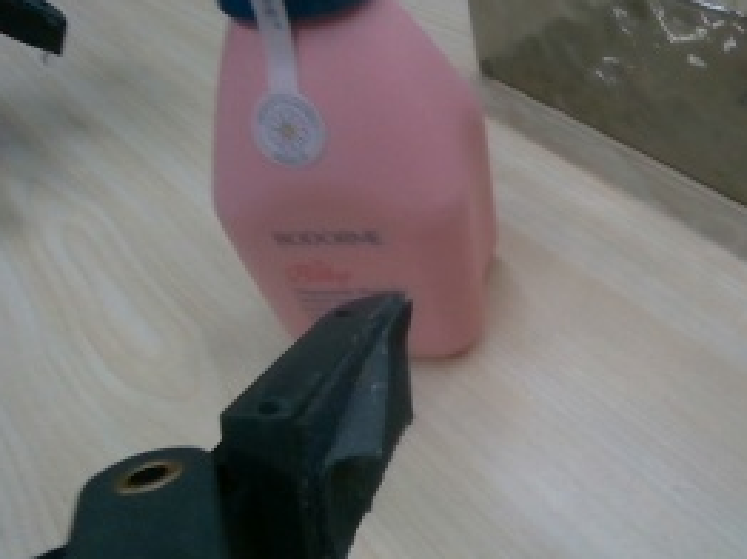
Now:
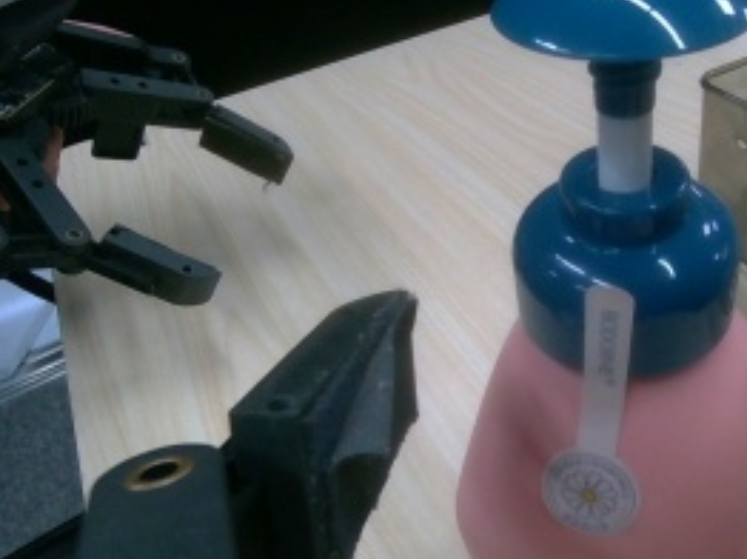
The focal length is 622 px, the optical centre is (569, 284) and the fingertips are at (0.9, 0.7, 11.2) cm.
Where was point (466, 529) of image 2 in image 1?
[222, 218]
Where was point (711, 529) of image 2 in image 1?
[389, 151]
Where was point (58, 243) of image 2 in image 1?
out of view
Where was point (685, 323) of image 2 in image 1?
out of view
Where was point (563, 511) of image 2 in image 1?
[273, 152]
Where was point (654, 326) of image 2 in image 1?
out of view
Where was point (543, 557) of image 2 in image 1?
[275, 208]
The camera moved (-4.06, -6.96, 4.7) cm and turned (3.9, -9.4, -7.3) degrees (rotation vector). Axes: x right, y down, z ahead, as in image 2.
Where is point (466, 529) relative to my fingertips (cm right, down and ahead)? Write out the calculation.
Same point in image 1: (222, 218)
Lens distortion: small
Without the rotation = (222, 218) rotated by (-3.9, 9.4, 7.3) degrees = (355, 230)
Disparity in y = 230 - 529 = -299 px
Pixels from centre = 230 - 284 = -54 px
Depth = (focal length * move down - pixels from centre * move ahead) / disparity = (622 * (-6.96) - (-54) * 4.7) / (-299) = (-4329.12 - (-253.8)) / (-299) = -4075.32 / (-299) = 13.6 cm
Right of the camera = (x - centre x) * depth / focal length = (466 - 569) * 13.6 / 622 = -2.3 cm
Down from the camera = (y - centre y) * depth / focal length = (529 - 284) * 13.6 / 622 = 5.4 cm
Offset = (right, down, depth) - fingertips = (-2.3, 5.4, 13.6) - (0.9, 0.7, 11.2) = (-3.2, 4.7, 2.4) cm
Is that point where the fingertips would close? no
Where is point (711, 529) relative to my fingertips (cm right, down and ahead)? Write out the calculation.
Same point in image 1: (389, 151)
Lens distortion: small
Without the rotation = (389, 151) rotated by (-3.9, 9.4, 7.3) degrees = (512, 184)
Disparity in y = 184 - 529 = -345 px
Pixels from centre = 184 - 284 = -100 px
Depth = (focal length * move down - pixels from centre * move ahead) / disparity = (622 * (-6.96) - (-100) * 4.7) / (-345) = (-4329.12 - (-470)) / (-345) = -3859.12 / (-345) = 11.2 cm
Right of the camera = (x - centre x) * depth / focal length = (711 - 569) * 11.2 / 622 = 2.6 cm
Down from the camera = (y - centre y) * depth / focal length = (529 - 284) * 11.2 / 622 = 4.4 cm
Offset = (right, down, depth) - fingertips = (2.6, 4.4, 11.2) - (0.9, 0.7, 11.2) = (1.7, 3.7, 0.0) cm
Is that point where the fingertips would close? no
